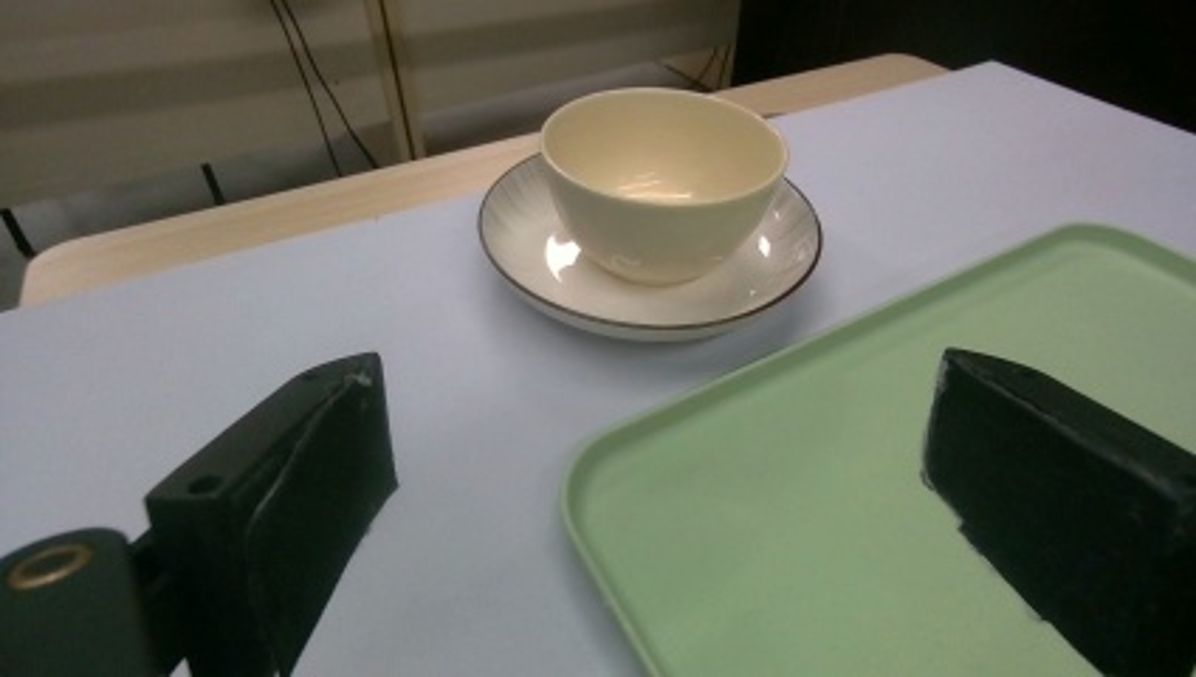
Does the width of the cream bowl seen at (667, 159) fall short of 7.2 cm? (yes/no) No.
quick one: in the image, would the cream bowl seen at (667, 159) go down or up to get to the saucer seen at (746, 286)? Down.
